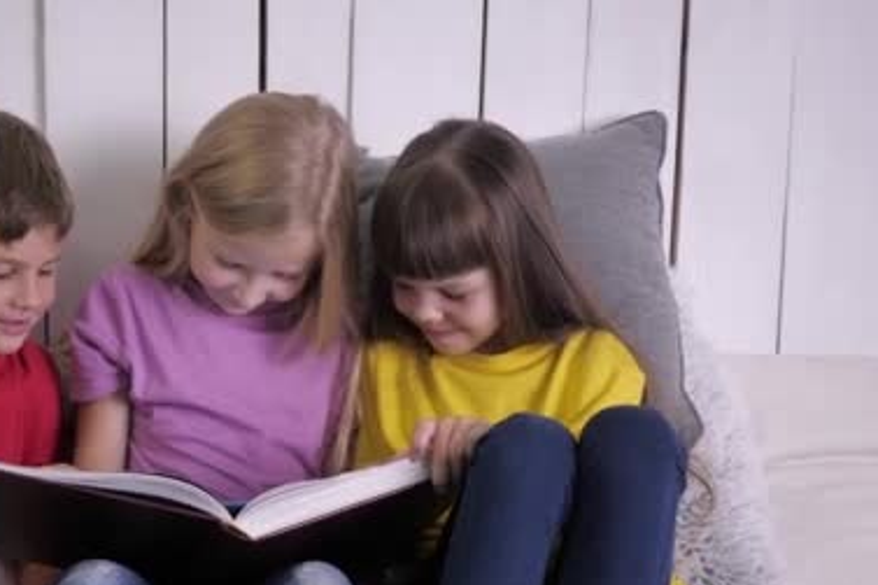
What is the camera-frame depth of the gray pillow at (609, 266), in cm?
264.3
